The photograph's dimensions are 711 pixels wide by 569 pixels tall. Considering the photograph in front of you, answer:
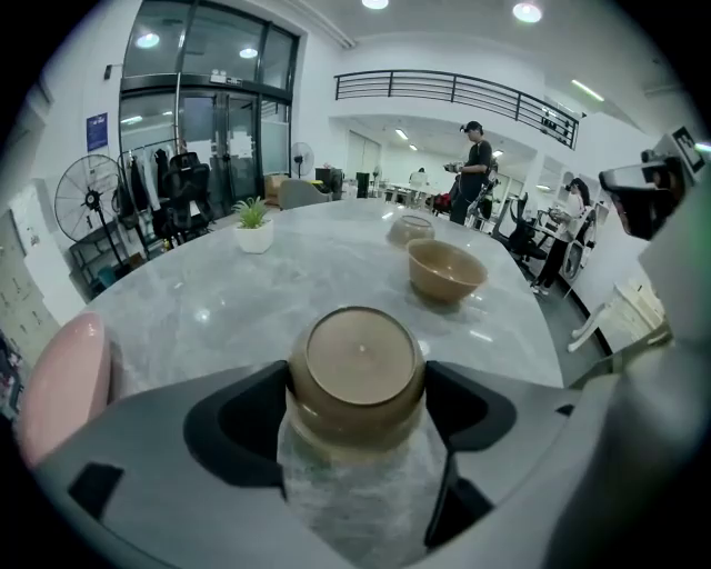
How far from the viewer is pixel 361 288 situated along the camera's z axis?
0.22 m

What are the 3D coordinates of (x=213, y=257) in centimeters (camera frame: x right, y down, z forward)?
(-25.1, -4.6, 23.8)

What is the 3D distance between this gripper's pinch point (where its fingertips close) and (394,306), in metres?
0.10

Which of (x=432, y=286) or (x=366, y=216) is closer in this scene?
(x=432, y=286)

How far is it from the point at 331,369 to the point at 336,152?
5726mm

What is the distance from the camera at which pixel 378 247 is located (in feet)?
1.05

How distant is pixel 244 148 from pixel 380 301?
4.11m

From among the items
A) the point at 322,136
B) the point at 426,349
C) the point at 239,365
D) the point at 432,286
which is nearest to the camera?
the point at 239,365

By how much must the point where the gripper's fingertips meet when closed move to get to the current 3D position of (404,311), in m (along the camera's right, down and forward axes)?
(0.047, -0.021, 0.081)

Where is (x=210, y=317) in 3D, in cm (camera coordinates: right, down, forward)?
(-16.2, 3.7, 14.8)

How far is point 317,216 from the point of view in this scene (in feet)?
1.46

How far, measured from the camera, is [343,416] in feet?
0.27

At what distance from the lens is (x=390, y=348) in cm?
9.1

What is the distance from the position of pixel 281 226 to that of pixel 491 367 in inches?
17.70

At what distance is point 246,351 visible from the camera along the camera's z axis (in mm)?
128

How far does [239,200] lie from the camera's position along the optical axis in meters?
2.78

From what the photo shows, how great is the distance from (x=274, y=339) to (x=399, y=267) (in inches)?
8.19

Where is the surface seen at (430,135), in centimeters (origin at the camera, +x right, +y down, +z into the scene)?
(219.6, -453.2, 386.0)

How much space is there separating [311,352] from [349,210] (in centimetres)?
52.5

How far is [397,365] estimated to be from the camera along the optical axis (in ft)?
0.29

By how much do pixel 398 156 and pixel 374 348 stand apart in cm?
713.6

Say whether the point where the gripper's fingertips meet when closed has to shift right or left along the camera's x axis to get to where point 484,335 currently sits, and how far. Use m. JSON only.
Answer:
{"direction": "right", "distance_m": 0.145}

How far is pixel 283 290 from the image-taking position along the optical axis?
19.7cm

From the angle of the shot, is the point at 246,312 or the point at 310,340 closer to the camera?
the point at 310,340

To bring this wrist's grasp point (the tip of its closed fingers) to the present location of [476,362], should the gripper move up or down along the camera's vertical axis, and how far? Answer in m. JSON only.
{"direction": "down", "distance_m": 0.027}

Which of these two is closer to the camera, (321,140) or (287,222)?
(287,222)

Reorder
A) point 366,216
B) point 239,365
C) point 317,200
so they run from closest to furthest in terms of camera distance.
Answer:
point 239,365 < point 366,216 < point 317,200
